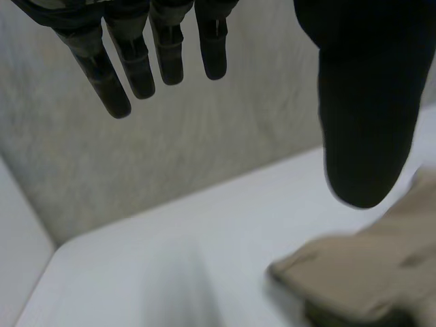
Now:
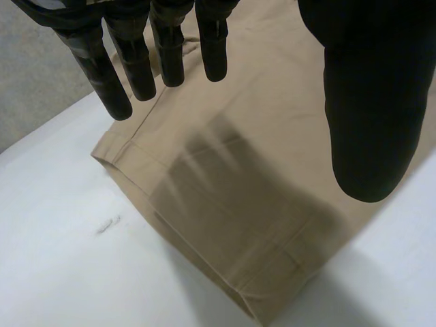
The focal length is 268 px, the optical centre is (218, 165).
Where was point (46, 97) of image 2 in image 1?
[127, 198]
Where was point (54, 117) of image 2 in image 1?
[128, 219]
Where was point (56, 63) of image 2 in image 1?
[149, 171]
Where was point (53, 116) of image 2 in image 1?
[127, 216]
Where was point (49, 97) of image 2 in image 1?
[130, 199]
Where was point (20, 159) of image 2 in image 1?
[84, 270]
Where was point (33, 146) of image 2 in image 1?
[101, 254]
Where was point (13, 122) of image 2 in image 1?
[89, 215]
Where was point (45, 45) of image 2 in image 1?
[145, 154]
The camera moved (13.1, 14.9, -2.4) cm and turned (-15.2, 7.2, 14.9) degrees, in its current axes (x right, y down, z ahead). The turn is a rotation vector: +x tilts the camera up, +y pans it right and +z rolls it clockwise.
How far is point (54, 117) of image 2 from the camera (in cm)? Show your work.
Match in image 1: (128, 219)
Lens distortion: small
Without the rotation = (128, 219) rotated by (15.2, -7.2, -14.9) degrees = (101, 175)
Parallax in y = 175 − 117 = 58 px
Pixels from centre = 175 − 165 = 10 px
Depth = (focal length × move down − pixels from centre × move ahead) ÷ parallax = (268 × 14.9 − 10 × (-2.4)) ÷ 58 = (3993.2 − (-24)) ÷ 58 = 4017.2 ÷ 58 = 69.3 cm
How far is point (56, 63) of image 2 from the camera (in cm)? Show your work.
Match in image 1: (149, 171)
Lens distortion: small
Without the rotation = (149, 171) rotated by (15.2, -7.2, -14.9) degrees = (105, 122)
Parallax in y = 122 − 63 = 59 px
Pixels from centre = 122 − 165 = -43 px
Depth = (focal length × move down − pixels from centre × move ahead) ÷ parallax = (268 × 14.9 − (-43) × (-2.4)) ÷ 59 = (3993.2 − 103.2) ÷ 59 = 3890 ÷ 59 = 65.9 cm
